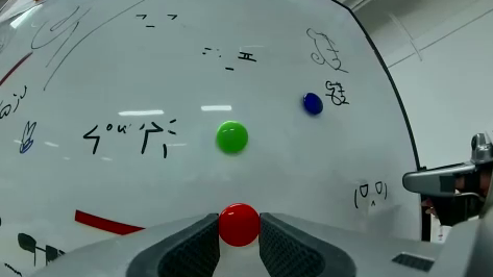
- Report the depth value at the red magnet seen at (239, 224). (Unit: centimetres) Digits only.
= 10.9
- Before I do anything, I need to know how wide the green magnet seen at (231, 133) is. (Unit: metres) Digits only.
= 0.028
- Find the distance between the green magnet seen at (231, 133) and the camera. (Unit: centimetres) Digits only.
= 14.3
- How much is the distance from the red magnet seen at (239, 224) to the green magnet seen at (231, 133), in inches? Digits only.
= 3.0
